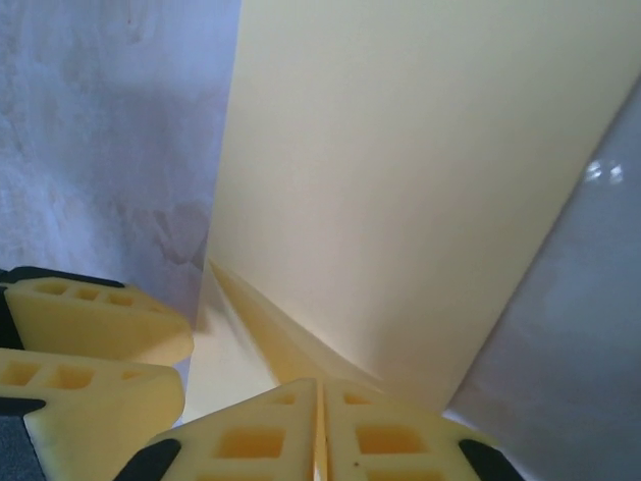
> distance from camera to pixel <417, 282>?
9.2cm
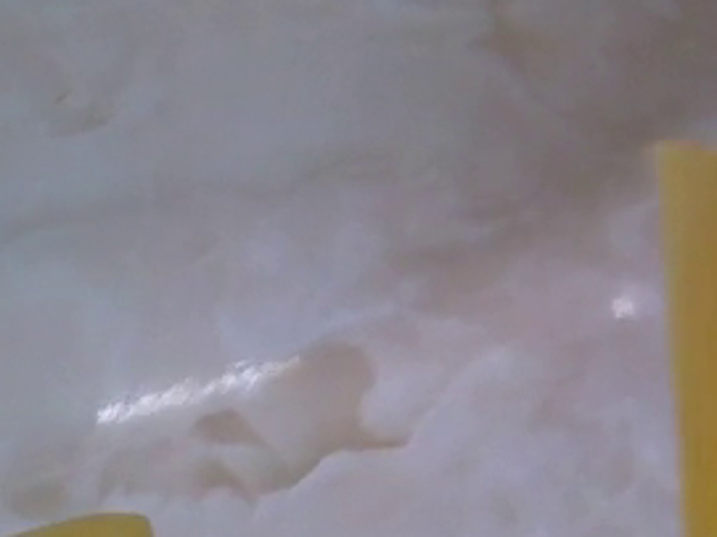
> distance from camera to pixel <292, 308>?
23.2cm
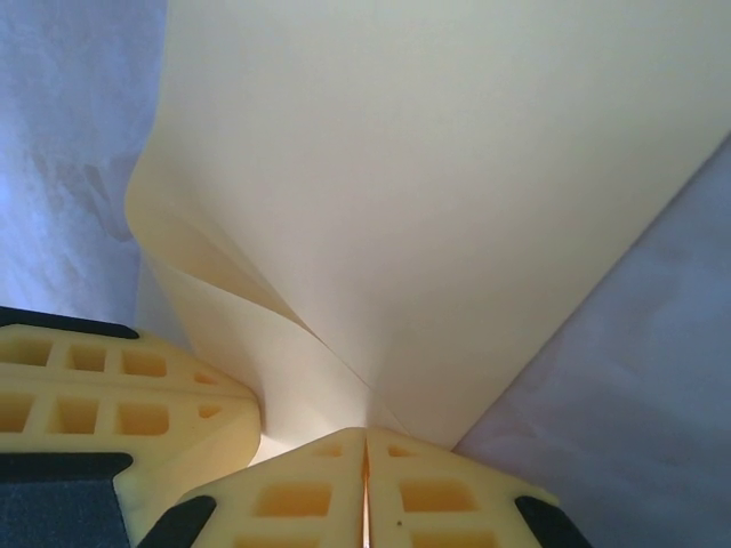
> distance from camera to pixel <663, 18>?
4.7cm
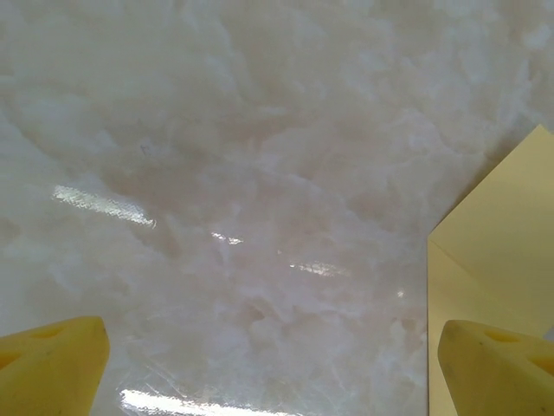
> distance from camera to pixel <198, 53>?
17.1cm
